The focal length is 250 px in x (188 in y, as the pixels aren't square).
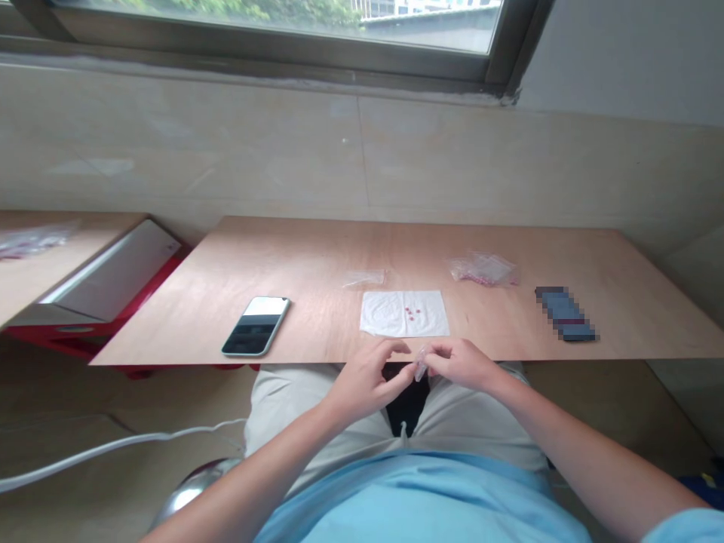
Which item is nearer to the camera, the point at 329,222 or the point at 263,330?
the point at 263,330

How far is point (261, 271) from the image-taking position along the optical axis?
0.641m

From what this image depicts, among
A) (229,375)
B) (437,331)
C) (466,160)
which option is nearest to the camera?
(437,331)

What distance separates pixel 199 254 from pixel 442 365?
660 millimetres

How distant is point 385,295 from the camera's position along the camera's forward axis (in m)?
0.542

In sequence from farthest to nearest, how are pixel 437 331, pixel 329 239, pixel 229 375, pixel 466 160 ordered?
pixel 229 375 > pixel 329 239 > pixel 466 160 > pixel 437 331

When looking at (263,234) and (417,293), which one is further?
(263,234)

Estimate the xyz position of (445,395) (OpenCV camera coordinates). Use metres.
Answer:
(0.152, 0.305, 0.425)

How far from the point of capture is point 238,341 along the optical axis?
493 mm

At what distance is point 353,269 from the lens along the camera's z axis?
614mm

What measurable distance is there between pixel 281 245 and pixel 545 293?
2.207 feet

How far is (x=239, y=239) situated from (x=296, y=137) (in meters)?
0.356

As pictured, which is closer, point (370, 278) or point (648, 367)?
point (370, 278)

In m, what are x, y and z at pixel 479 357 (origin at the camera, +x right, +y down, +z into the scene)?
(0.163, 0.159, 0.312)

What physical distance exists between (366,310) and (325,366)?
0.495 ft

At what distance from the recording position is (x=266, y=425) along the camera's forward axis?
0.409m

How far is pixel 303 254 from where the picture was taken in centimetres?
67.5

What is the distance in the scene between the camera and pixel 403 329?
1.559 feet

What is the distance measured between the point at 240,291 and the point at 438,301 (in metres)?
0.422

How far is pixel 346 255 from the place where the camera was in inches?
25.82

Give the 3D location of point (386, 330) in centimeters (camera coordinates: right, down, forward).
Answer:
(4.9, 15.2, 47.7)

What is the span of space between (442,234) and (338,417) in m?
0.610

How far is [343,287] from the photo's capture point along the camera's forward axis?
572 mm
